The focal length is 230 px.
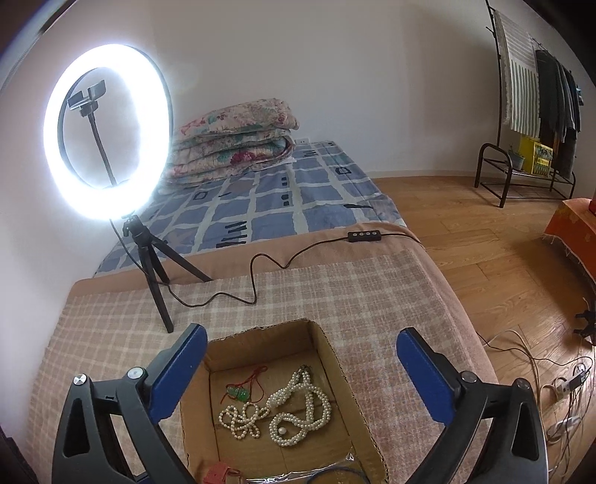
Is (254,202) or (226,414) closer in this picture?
(226,414)

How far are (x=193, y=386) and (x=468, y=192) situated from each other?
5.871 ft

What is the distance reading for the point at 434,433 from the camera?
170 millimetres

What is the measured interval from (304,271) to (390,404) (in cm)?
26.5

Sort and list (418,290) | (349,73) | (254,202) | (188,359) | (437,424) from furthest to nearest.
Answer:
(349,73) → (254,202) → (418,290) → (437,424) → (188,359)

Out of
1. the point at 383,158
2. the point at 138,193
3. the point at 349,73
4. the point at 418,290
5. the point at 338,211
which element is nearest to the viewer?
the point at 138,193

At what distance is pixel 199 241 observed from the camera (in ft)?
1.920

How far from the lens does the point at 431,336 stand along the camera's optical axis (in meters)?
0.266

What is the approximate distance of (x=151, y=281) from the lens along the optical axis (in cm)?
32.6

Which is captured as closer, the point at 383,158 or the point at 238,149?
the point at 238,149

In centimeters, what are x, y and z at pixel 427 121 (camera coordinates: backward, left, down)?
(-123.1, -91.0, -97.7)

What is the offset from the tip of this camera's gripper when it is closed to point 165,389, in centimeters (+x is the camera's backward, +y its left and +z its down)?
(6.5, 5.1, 1.2)

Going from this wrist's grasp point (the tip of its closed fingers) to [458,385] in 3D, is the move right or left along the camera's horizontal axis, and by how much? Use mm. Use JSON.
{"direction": "right", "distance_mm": 54}

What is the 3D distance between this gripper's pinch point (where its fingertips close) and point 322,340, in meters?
0.132

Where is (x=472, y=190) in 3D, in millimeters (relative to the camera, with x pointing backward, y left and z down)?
(-1269, -1265, -502)

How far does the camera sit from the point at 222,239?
1.889 feet

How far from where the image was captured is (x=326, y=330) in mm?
315

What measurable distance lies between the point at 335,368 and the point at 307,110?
4.733ft

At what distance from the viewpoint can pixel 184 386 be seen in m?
0.078

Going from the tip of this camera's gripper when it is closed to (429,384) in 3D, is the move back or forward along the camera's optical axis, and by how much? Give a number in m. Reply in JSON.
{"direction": "back", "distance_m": 0.060}

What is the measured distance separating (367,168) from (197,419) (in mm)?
1644

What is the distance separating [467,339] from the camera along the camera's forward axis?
0.248 m

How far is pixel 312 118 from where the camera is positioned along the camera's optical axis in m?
1.252

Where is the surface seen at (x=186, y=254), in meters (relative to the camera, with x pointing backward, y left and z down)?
(-0.545, 0.294, -0.012)

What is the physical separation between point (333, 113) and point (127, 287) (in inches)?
55.80

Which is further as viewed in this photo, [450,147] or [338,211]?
[450,147]

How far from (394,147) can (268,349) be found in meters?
1.595
